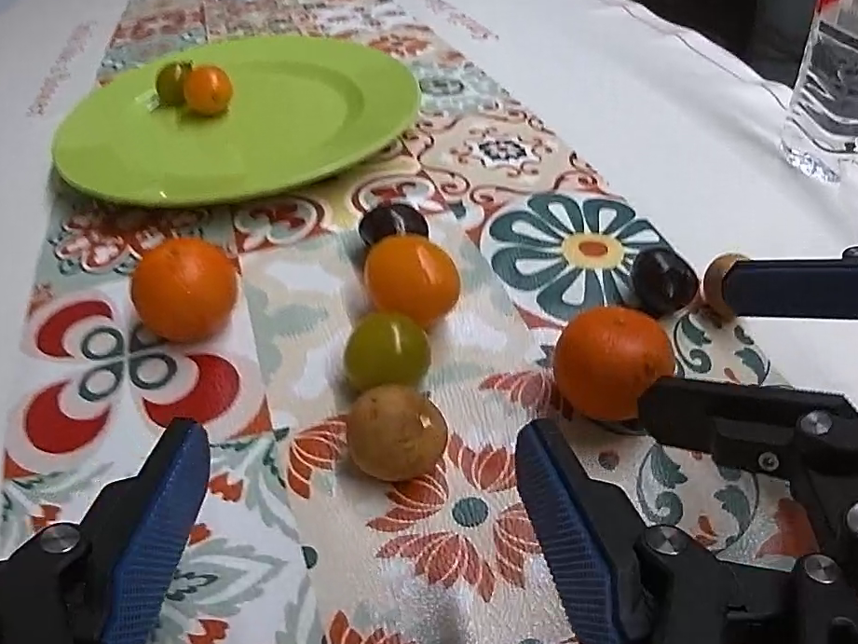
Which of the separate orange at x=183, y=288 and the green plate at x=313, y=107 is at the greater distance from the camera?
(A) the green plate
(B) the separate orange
A
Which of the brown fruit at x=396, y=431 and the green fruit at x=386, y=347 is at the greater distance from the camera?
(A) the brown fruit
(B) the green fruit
B
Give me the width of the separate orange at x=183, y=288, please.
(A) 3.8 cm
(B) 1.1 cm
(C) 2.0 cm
A
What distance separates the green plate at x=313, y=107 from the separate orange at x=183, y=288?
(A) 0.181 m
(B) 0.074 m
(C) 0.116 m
A
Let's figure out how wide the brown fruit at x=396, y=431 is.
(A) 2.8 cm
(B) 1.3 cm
A
